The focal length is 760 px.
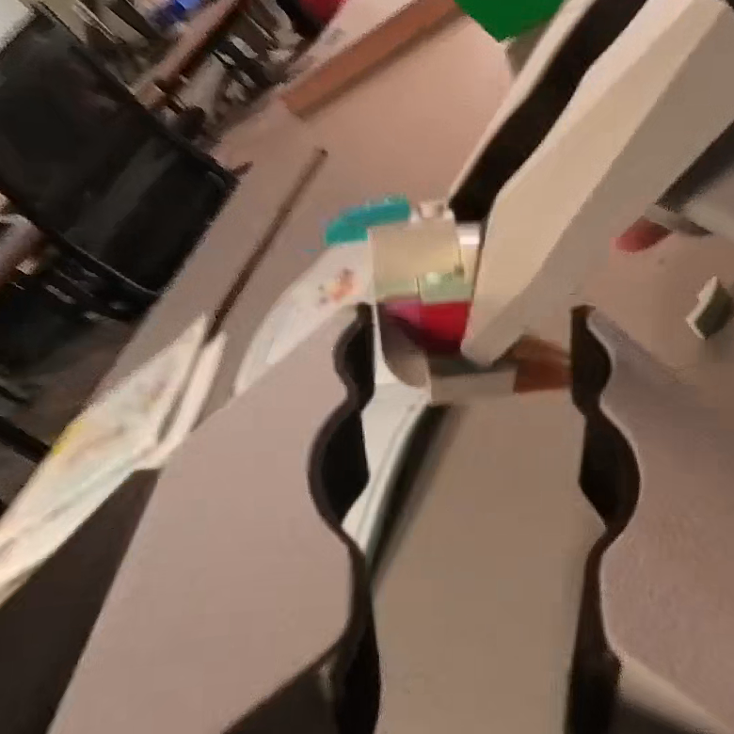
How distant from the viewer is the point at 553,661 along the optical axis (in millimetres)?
177

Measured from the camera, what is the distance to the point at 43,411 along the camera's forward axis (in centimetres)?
401.6

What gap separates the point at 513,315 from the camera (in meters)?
0.124

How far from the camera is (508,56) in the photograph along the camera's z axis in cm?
47.1

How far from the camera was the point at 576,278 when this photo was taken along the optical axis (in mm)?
118

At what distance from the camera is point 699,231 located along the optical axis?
17.6 centimetres

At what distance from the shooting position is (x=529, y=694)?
17.6cm

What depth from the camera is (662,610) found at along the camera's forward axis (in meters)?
0.071

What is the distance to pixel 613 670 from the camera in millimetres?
67
